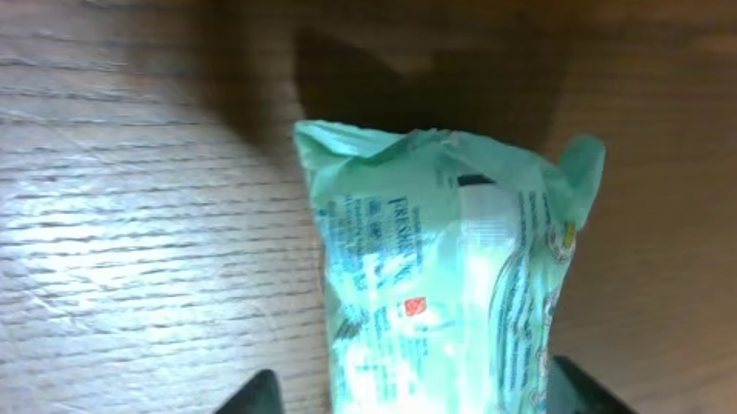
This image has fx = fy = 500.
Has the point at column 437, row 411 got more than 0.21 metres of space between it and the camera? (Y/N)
N.
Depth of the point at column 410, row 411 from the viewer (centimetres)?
11.1 centimetres.
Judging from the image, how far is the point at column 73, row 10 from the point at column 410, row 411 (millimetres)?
109 millimetres.
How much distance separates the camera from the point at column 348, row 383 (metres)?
0.109 metres.
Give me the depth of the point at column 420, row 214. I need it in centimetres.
9.2 centimetres.
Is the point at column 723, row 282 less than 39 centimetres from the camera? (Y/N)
Y.
